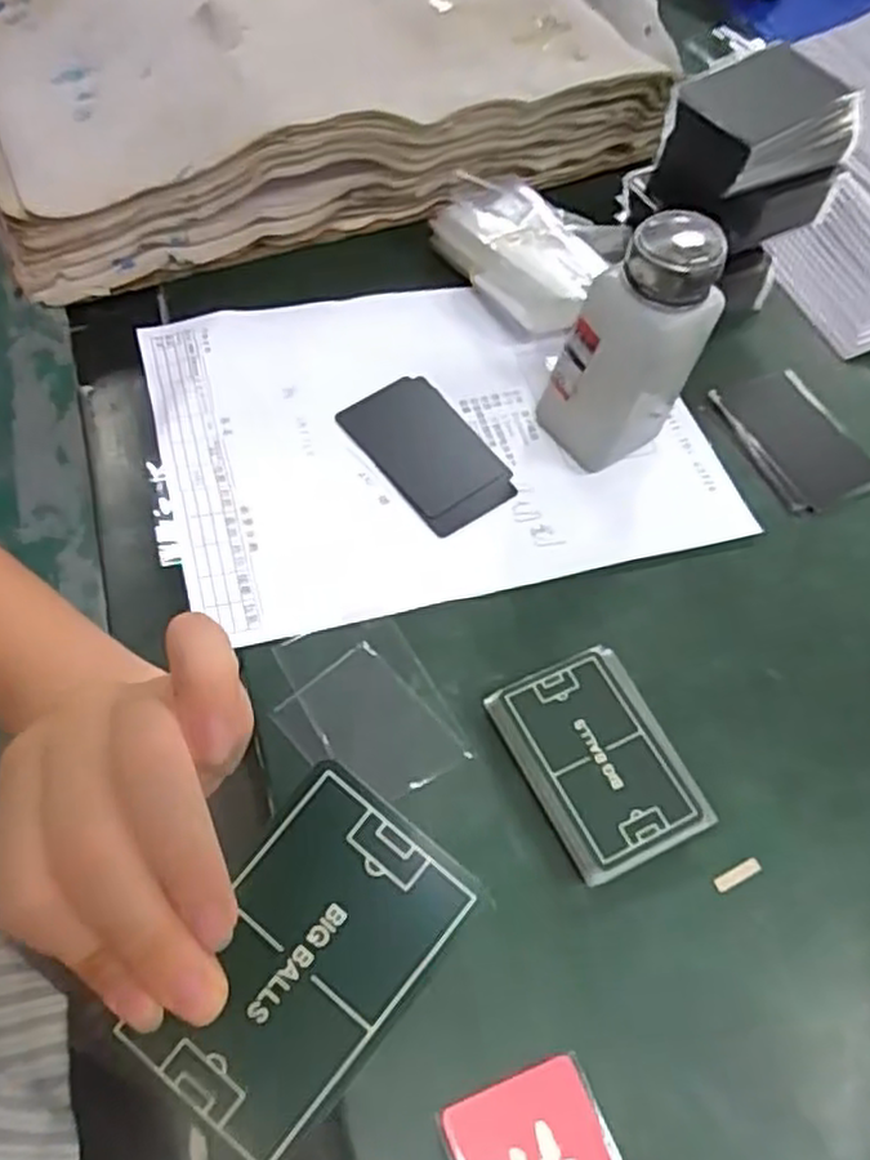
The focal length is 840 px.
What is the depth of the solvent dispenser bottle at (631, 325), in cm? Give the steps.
Edges: (700, 214), (573, 459)
Physical size ≈ 13.8 cm
Apparent size = √((700 − 573)² + (459 − 214)²) = 276 px
Distance = focal length × physical size ÷ apparent size = 840 × 13.8 ÷ 276 = 42.0 cm
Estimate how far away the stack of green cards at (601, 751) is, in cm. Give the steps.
Edges: (547, 668), (654, 857)
Physical size ≈ 9.5 cm
Apparent size = √((654 − 547)² + (857 − 668)²) = 217 px
Distance = focal length × physical size ÷ apparent size = 840 × 9.5 ÷ 217 = 36.8 cm
